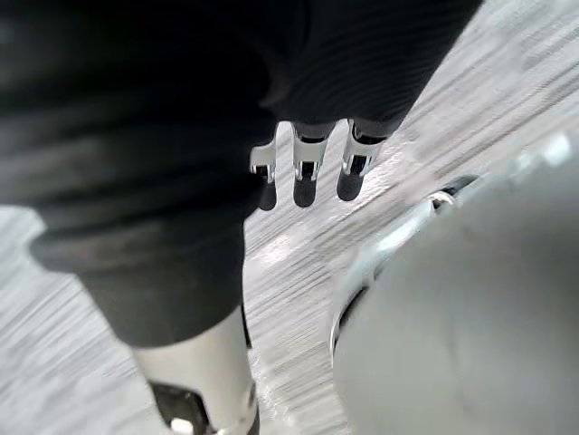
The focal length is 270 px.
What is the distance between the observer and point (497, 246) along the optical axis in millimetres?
159

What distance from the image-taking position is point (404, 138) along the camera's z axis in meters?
0.501

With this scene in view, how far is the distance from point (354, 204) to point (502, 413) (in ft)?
1.359

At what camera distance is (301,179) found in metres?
0.179

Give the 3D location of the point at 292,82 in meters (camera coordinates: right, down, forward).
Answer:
(0.003, -0.038, 0.071)

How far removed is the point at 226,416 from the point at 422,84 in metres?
0.109

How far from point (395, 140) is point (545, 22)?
0.991 feet

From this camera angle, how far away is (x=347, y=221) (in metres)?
0.522

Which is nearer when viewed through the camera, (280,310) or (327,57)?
(327,57)

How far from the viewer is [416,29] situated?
62mm

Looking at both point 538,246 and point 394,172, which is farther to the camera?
point 394,172

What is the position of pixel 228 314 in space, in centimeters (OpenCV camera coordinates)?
(-1.2, 1.9, 6.1)

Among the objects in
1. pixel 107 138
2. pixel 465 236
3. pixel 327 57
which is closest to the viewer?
pixel 107 138

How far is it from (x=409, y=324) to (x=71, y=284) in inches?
38.34

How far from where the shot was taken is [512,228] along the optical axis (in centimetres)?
16.1

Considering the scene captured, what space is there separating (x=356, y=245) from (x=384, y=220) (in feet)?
0.219

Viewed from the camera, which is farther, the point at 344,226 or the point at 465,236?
the point at 344,226

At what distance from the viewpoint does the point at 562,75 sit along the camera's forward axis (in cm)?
42.2

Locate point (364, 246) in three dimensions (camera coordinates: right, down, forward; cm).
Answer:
(15.0, 3.1, 50.4)

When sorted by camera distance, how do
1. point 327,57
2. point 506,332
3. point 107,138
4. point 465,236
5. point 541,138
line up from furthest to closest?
1. point 541,138
2. point 465,236
3. point 506,332
4. point 327,57
5. point 107,138

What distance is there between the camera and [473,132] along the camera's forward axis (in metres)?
0.461

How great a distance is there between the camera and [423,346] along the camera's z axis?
0.527 feet

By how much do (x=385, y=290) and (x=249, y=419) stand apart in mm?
143
